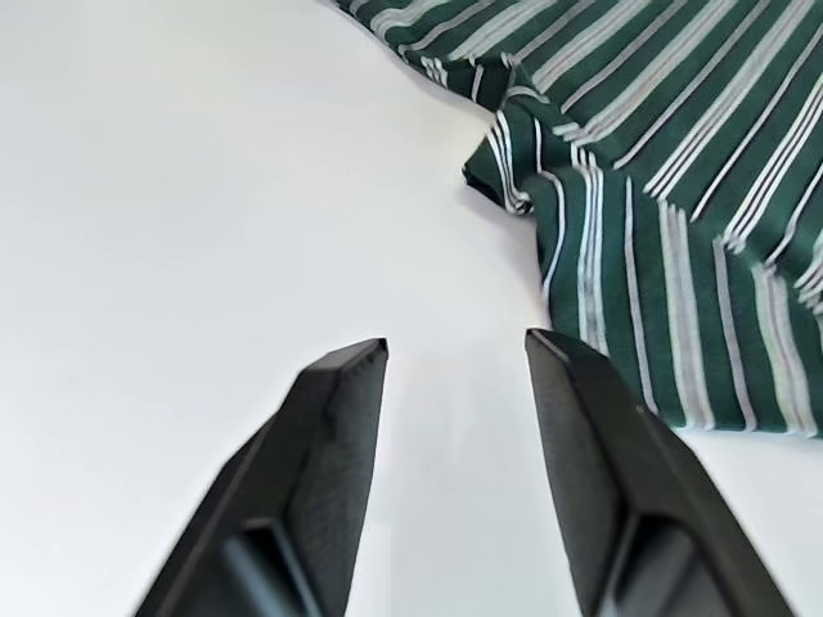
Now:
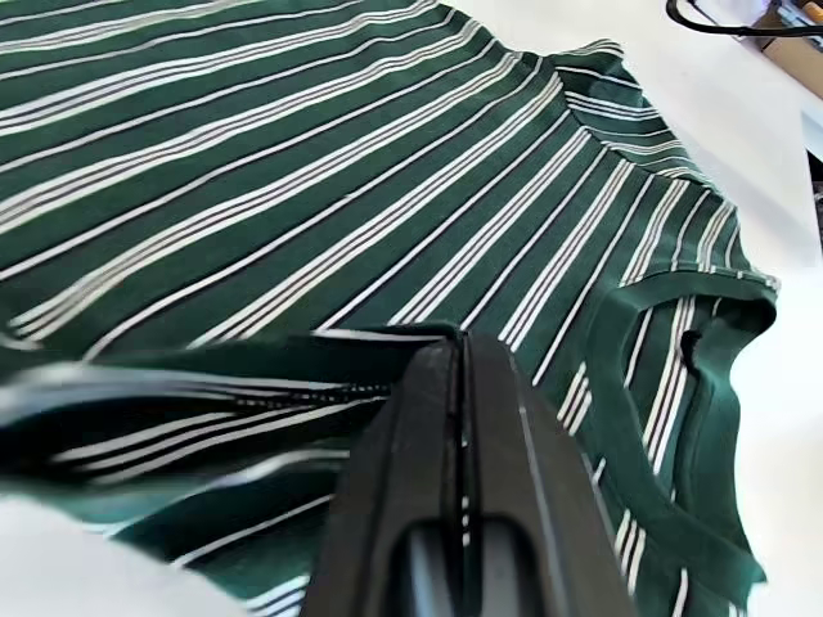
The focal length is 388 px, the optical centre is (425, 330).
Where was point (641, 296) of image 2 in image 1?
out of view
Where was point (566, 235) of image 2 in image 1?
out of view
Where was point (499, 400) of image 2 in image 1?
on the gripper
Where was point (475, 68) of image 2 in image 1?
out of view
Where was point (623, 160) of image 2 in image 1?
out of view
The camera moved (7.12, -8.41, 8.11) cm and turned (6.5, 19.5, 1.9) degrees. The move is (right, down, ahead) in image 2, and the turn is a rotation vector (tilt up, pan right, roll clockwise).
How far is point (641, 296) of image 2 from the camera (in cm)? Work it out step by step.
In image 1: out of view, so can't triangulate
Depth by eye ~ 19.2 cm
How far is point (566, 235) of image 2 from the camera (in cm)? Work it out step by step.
In image 1: out of view, so can't triangulate
Depth by eye ~ 21.2 cm
